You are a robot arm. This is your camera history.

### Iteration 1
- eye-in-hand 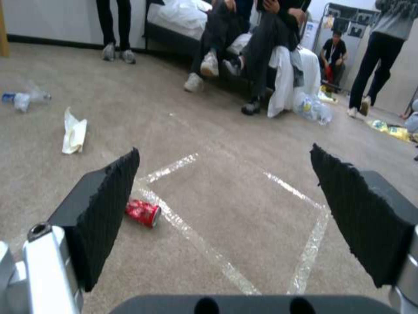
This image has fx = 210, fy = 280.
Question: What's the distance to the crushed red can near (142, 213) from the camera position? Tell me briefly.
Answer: It's 68 cm away.

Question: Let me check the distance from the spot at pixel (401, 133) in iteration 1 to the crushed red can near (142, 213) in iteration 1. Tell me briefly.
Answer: That's roughly 344 cm.

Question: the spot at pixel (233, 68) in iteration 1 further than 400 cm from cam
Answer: no


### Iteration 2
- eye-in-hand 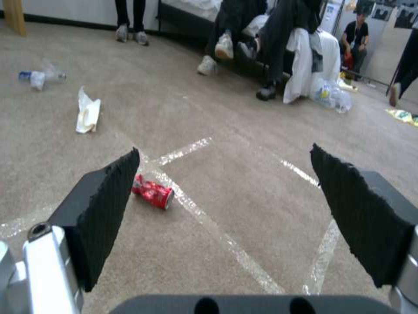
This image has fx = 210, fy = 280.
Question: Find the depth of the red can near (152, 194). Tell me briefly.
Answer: 66 cm or so.

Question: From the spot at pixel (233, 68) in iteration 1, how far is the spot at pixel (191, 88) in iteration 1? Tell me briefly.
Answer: About 45 cm apart.


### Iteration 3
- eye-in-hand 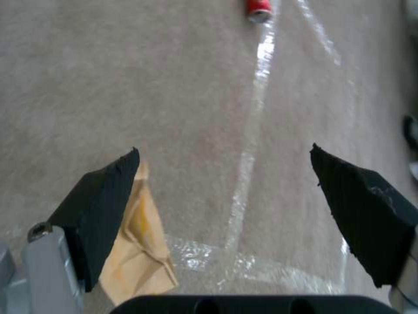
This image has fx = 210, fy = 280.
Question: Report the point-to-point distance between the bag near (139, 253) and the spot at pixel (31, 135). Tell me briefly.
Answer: Looks like 18 cm.

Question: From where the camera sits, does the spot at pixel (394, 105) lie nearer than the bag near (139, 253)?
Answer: no

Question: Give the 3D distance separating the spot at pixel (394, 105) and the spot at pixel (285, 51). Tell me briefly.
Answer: Looks like 108 cm.

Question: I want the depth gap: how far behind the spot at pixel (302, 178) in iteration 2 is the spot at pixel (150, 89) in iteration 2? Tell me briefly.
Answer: The gap is 40 cm.

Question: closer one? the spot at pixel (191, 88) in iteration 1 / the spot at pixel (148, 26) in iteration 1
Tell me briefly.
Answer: That would be the spot at pixel (191, 88) in iteration 1.

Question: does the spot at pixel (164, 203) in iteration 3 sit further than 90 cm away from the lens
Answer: no

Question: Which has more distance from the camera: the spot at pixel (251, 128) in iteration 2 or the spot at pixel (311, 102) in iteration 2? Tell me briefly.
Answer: The spot at pixel (311, 102) in iteration 2 is further away.

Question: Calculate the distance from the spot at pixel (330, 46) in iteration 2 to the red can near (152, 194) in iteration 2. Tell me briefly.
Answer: It comes to 268 cm.

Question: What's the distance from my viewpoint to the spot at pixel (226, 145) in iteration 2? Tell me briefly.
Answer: 110 cm.

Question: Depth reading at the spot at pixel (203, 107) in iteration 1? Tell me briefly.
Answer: About 181 cm.

